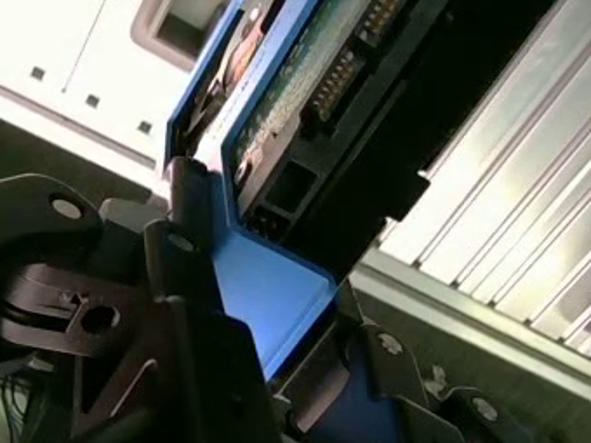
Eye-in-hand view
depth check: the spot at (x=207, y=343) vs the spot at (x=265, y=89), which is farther The spot at (x=265, y=89).
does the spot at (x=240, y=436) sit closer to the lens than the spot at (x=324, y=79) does Yes.
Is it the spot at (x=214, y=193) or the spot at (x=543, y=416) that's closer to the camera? The spot at (x=214, y=193).
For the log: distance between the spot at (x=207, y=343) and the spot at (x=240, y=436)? 16 millimetres.
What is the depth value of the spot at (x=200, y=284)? 111 millimetres.
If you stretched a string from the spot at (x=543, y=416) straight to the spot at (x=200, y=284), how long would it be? 1862 millimetres.
